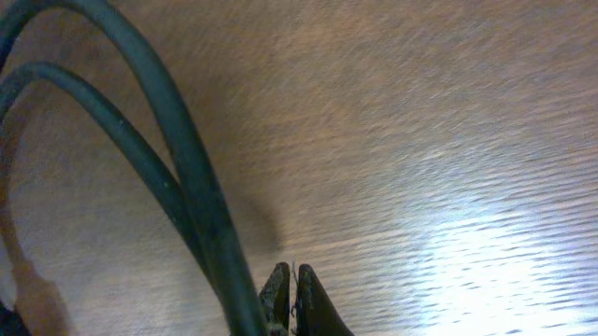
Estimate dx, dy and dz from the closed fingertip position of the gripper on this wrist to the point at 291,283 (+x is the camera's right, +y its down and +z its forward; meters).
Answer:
(-0.002, 0.009, 0.019)

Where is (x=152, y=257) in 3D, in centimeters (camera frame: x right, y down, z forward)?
(-5.4, 3.4, 11.4)

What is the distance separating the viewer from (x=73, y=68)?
10.3cm

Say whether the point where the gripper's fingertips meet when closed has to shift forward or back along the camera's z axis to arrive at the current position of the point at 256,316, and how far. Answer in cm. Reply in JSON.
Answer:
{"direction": "back", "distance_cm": 3.7}

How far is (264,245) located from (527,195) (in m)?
0.094

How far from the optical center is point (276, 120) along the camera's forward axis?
103 mm

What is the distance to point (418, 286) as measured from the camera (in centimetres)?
11.2

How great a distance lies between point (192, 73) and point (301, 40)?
3.8 centimetres

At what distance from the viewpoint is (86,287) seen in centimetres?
11.8

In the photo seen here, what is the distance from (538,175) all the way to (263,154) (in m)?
0.095

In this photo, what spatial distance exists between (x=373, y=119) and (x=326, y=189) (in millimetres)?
29

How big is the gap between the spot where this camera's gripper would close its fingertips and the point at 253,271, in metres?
0.025

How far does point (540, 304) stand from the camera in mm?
111

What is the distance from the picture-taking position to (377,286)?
0.113 m

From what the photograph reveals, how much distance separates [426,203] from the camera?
0.106 metres

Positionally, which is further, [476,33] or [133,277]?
[133,277]

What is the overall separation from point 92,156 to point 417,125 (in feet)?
0.376

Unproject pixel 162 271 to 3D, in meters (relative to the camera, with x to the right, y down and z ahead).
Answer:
(-0.051, 0.040, 0.115)

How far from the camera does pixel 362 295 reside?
0.113 meters

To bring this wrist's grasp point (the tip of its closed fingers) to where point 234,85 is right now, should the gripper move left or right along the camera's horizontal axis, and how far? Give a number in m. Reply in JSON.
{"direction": "left", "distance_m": 0.020}

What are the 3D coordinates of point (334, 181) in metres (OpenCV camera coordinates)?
(0.014, 0.005, 0.106)

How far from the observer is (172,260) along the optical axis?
114mm
